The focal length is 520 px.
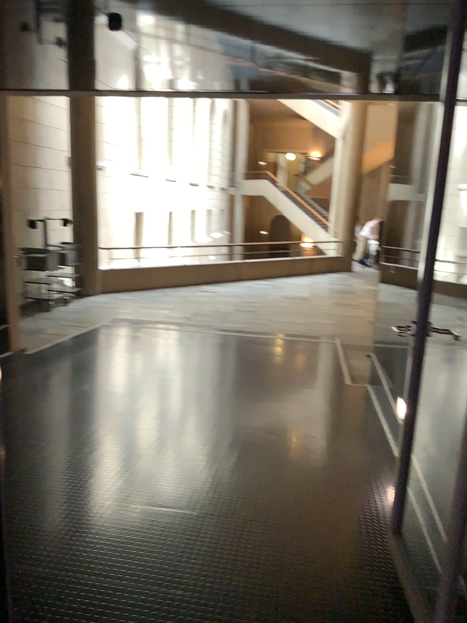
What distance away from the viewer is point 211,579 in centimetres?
224

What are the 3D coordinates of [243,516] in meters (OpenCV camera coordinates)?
(0.05, 1.09, 2.74)

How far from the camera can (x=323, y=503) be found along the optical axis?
2.90 meters

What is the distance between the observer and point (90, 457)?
11.0ft

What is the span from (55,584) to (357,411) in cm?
277

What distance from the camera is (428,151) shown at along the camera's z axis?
344 centimetres

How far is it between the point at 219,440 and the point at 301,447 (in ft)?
1.90

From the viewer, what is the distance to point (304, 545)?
2.51 m

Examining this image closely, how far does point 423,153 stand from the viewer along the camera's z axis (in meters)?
3.54

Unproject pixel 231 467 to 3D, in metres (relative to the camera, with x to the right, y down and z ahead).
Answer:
(-0.02, 1.00, 3.29)

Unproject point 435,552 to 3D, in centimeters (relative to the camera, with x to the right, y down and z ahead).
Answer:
(70, 85, 182)

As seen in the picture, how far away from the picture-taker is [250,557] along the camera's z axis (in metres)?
2.40

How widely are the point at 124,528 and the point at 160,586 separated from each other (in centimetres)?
47

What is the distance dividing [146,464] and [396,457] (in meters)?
1.61

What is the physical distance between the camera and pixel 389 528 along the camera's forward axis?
8.34ft

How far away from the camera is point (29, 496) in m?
2.82
